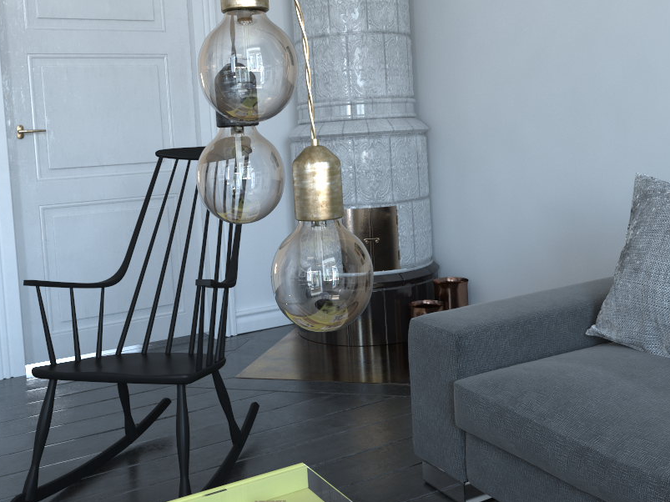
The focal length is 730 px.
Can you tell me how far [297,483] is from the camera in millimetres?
10724

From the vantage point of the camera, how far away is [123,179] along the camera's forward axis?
3639 mm

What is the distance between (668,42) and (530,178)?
0.86 metres

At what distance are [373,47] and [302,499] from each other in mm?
8515

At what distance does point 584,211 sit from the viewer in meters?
2.99

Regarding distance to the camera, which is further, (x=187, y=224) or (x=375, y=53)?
(x=187, y=224)

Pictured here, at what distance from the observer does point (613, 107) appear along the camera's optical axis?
2.79 metres

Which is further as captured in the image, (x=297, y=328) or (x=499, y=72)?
(x=297, y=328)

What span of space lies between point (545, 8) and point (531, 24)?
0.10 meters

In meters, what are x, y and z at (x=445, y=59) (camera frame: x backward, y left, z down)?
(-3.62, -0.55, -0.96)

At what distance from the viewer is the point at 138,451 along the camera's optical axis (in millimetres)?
2518

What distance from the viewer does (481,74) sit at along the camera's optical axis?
11.2ft

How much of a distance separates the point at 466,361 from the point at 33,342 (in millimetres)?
2366

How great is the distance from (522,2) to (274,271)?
2.94m

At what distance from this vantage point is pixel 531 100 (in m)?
3.15

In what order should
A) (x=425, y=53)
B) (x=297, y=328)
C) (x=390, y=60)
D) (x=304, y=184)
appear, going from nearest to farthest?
(x=304, y=184), (x=390, y=60), (x=425, y=53), (x=297, y=328)

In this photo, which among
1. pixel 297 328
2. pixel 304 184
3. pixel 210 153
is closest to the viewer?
pixel 304 184

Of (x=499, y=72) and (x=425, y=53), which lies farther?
(x=425, y=53)

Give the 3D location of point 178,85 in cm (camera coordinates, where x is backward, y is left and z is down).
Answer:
(-372, 81, -85)

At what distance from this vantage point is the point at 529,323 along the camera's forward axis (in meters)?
2.06

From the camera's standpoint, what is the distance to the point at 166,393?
308cm

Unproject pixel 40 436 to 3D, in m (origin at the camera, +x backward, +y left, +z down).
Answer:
(-2.13, 0.84, 0.52)

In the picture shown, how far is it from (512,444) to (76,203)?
2540 millimetres
